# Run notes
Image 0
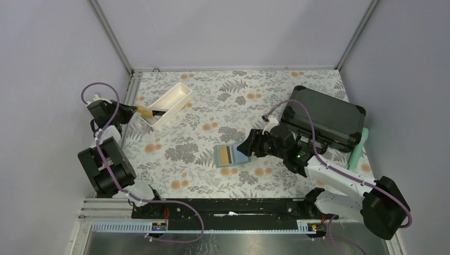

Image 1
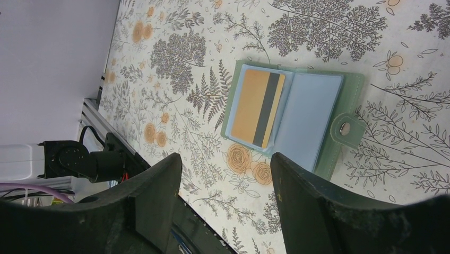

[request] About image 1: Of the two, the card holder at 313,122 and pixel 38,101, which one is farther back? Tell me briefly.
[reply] Pixel 38,101 is the farther one.
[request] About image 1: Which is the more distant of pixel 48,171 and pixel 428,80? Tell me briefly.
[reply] Pixel 48,171 sits farther back.
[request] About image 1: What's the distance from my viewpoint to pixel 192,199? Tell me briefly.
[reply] It's 357 millimeters away.
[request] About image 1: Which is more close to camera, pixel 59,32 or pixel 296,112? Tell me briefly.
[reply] Should be pixel 296,112.
